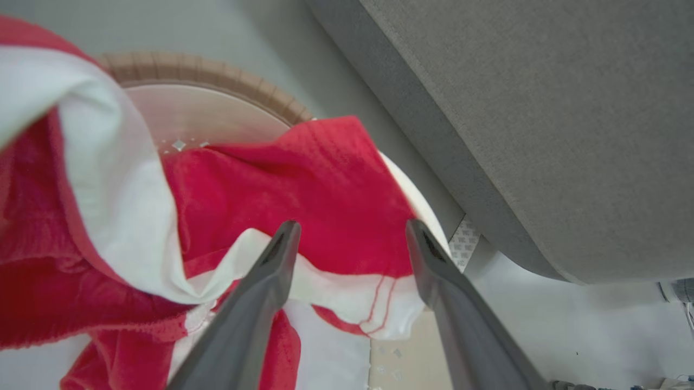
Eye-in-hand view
If you stretched a string from point (512,204) straight to point (165,28), how long would it be?
=> The direct distance between point (512,204) and point (165,28) works out to 41.0 cm.
Determine the distance from point (397,34) to point (482,190).
=> Straight-line distance, point (397,34) to point (482,190): 17.3 cm.
Tell me the distance between the camera and point (512,204).
=> Relative to the camera, point (512,204) sits at a depth of 26.4 cm.
Taking point (397,34) as the closer one, how much farther is point (165,28)?
=> In this image, point (165,28) is behind point (397,34) by roughly 4.2 cm.
Let me know how far beyond point (65,353) point (482,190) sits along the viewing direction.
=> The difference in camera distance, point (482,190) minus point (65,353), is 13.8 cm.
How far away does point (517,93) sit from the point where this was shot?
=> Point (517,93) lies at roughly 20.5 cm from the camera.
Find the distance between point (195,158) and the camera.
=> Point (195,158) is at a depth of 13.4 cm.
